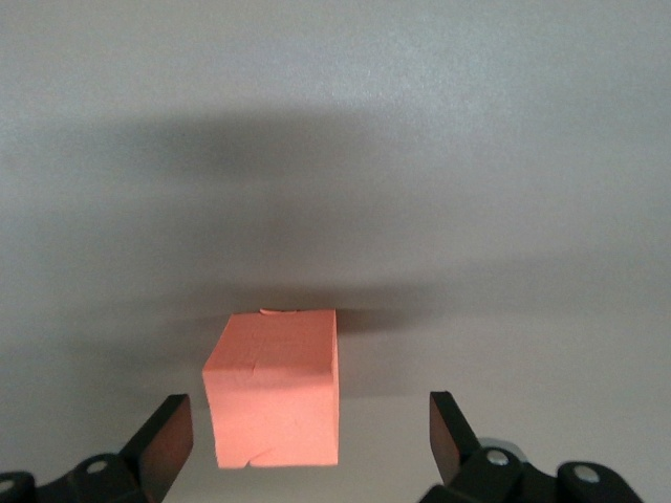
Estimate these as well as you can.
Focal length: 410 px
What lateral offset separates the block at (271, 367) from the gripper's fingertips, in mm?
21 left

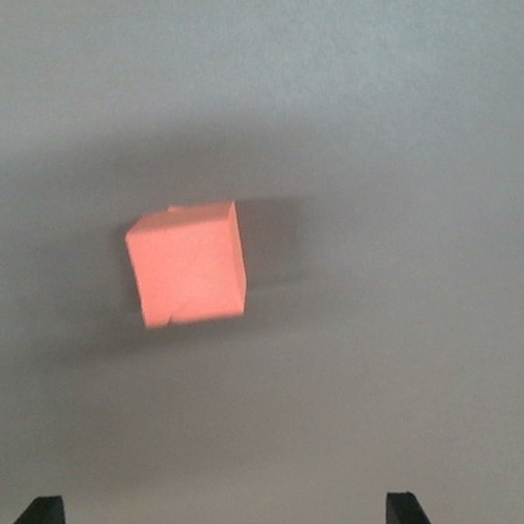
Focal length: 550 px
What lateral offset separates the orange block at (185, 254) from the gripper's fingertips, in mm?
34 left

